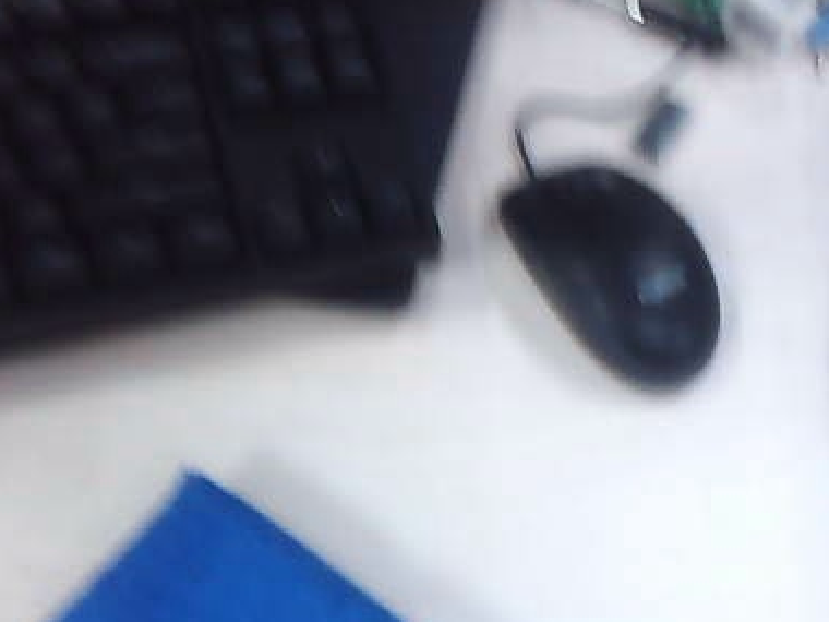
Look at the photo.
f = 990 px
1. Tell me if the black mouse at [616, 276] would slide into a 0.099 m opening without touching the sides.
yes
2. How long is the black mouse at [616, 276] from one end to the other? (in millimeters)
103 mm
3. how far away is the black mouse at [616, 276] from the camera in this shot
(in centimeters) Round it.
36 cm
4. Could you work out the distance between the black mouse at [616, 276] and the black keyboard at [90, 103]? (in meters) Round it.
0.19 m
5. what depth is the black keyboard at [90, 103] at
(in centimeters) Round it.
35 cm
